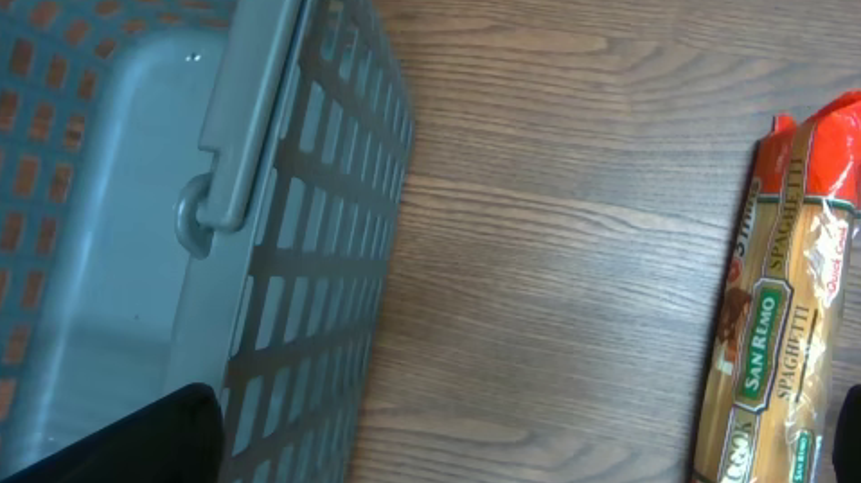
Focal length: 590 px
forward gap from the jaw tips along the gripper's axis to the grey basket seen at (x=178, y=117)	35.9 centimetres
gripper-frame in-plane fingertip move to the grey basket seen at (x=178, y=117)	26.1 centimetres left and 5.8 centimetres down
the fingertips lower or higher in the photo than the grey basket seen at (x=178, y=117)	lower
